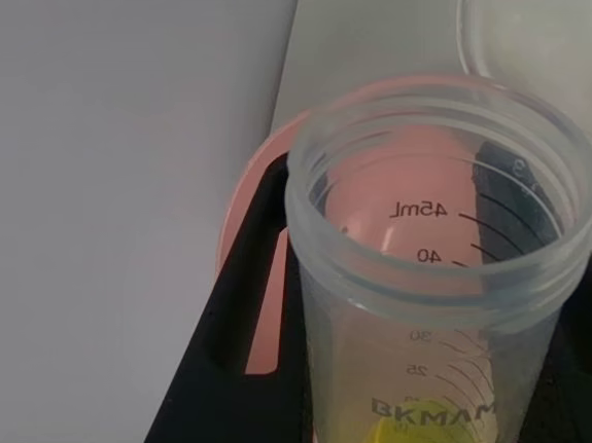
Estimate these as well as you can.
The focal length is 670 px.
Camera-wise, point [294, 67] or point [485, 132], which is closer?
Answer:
Going with point [485, 132].
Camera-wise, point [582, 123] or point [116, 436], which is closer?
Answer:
Going with point [582, 123].
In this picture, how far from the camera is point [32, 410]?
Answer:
33.3 centimeters, roughly.
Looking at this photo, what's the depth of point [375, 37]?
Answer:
33.7 centimeters from the camera.
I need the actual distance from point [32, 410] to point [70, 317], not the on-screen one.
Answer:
The distance is about 4.8 centimeters.
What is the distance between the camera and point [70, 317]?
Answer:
Depth: 33.3 centimeters.
